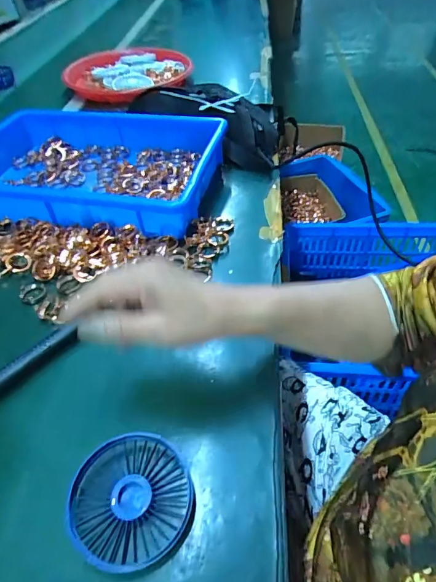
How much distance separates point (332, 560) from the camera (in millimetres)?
292

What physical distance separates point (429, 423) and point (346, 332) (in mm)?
125

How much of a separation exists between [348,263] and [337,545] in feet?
3.047

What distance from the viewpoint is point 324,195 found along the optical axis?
4.495ft

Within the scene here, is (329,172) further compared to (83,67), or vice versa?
(329,172)

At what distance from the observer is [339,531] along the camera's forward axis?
0.283m

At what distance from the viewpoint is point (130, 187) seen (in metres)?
0.561

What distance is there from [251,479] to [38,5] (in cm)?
150.7

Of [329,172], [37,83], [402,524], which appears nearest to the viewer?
[402,524]

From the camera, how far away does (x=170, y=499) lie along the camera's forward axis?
0.957ft

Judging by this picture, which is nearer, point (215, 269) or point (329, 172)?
point (215, 269)

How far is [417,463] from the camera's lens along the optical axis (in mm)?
220

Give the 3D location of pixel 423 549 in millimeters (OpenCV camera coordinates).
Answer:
(107, 134, 200)

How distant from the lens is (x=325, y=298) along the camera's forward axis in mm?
341

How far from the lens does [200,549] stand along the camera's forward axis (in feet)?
0.891

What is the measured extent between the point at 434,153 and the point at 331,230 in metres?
1.380

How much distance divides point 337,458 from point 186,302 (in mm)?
339

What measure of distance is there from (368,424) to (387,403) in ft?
0.400

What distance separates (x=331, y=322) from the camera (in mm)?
335

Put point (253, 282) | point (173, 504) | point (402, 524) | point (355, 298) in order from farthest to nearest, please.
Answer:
1. point (253, 282)
2. point (355, 298)
3. point (173, 504)
4. point (402, 524)

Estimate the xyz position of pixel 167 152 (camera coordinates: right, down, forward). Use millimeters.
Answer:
(-80, -219, 624)

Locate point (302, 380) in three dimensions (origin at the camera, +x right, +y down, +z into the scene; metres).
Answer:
(0.129, 0.136, 0.592)

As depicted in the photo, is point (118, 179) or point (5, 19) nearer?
point (118, 179)
